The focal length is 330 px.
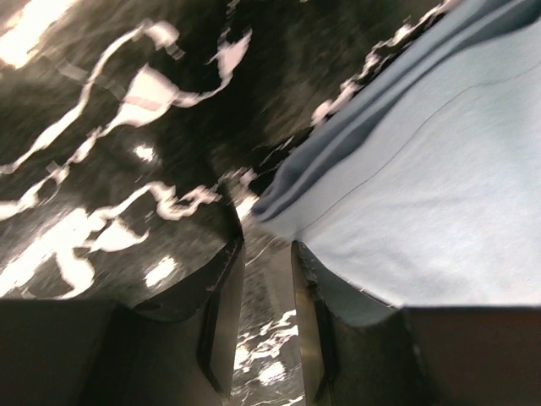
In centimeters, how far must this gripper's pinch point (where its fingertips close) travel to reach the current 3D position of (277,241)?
0.8

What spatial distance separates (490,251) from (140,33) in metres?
0.21

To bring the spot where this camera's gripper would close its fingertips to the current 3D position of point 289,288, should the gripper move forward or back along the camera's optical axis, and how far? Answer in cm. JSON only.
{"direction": "forward", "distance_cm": 3.3}

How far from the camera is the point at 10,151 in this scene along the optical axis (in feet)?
0.34

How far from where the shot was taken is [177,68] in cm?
9.8

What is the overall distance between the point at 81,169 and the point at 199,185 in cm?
4.1

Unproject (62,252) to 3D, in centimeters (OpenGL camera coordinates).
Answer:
(-8.5, -1.9, -13.4)

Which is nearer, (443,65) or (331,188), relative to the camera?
(443,65)

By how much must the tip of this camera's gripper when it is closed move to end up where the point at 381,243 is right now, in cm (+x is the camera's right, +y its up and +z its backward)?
(5.7, 0.1, -1.6)

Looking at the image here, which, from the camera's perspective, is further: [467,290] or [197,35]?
[467,290]

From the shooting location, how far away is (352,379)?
0.178 ft

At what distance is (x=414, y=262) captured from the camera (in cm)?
18.2

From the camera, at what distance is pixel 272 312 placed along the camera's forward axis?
19.4 centimetres

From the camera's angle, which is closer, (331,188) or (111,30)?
(111,30)

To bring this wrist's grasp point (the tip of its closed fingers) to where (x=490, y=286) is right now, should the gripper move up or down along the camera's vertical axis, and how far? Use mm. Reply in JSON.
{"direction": "down", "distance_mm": 34}

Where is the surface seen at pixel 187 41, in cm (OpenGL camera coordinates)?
(-2.4, 4.7, -9.4)

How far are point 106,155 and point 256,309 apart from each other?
0.12 metres

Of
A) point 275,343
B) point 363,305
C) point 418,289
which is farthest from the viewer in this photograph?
point 275,343

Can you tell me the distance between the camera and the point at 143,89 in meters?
0.10

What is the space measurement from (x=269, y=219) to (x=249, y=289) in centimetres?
5.1

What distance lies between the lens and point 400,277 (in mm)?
187

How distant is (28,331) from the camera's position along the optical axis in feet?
0.10

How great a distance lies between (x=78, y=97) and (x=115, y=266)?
0.250 feet

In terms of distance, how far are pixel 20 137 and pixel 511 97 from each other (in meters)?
0.18

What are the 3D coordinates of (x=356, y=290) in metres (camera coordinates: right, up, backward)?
(0.023, -0.023, -0.090)

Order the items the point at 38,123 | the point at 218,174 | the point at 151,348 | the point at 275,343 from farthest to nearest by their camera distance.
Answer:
the point at 275,343 → the point at 218,174 → the point at 38,123 → the point at 151,348

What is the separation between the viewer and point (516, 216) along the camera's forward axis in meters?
0.18
